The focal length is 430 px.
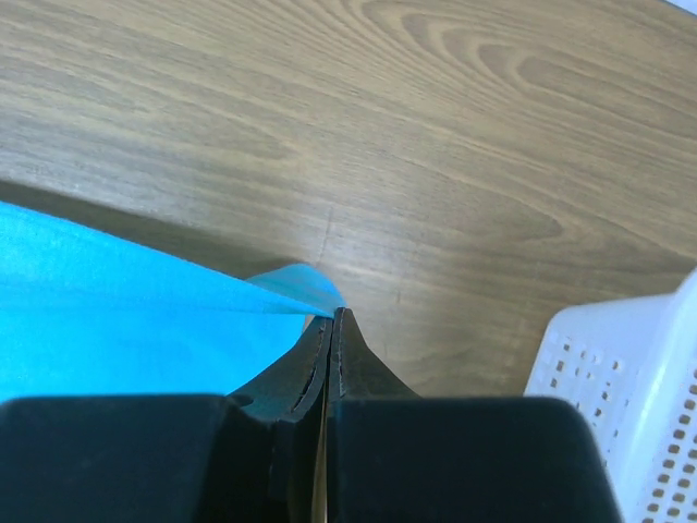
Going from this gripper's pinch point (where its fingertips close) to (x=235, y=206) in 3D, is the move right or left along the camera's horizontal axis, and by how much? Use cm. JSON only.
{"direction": "left", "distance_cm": 4.8}

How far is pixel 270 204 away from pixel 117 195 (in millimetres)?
67

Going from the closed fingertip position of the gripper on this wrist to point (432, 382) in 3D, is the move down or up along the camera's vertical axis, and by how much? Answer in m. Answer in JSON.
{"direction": "down", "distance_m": 0.044}

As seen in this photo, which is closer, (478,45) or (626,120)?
(478,45)

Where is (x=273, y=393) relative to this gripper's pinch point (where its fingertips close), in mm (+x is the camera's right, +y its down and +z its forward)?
(-9, 5, -70)

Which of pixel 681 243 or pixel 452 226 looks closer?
pixel 452 226

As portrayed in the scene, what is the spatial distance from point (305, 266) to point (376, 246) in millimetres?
37

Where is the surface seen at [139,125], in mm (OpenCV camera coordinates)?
(-93, -61, 188)

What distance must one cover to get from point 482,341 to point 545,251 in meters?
0.061

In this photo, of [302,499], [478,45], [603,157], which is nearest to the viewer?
[302,499]

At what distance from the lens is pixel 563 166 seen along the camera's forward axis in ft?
0.768

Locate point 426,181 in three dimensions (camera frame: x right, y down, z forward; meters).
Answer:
(0.038, -0.042, 0.218)

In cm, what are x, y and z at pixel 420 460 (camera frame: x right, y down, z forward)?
(0.5, 1.4, 3.1)

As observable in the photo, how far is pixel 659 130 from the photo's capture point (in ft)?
0.805

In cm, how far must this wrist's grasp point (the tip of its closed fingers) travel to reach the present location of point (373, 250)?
7.4

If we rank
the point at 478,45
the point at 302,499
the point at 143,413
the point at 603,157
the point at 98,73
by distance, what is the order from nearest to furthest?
1. the point at 143,413
2. the point at 302,499
3. the point at 98,73
4. the point at 478,45
5. the point at 603,157

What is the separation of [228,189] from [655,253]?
0.245 metres

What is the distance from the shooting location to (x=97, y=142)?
0.608ft

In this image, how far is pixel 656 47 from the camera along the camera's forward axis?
0.786ft

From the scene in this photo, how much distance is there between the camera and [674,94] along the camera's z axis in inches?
9.65

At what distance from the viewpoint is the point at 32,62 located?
177 mm

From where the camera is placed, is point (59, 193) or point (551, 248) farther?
point (551, 248)

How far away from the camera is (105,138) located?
186 mm

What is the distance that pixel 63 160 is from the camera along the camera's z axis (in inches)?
7.20

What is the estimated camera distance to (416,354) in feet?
0.743

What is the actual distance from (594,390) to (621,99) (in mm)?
166

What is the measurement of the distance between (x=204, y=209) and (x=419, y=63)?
127 millimetres
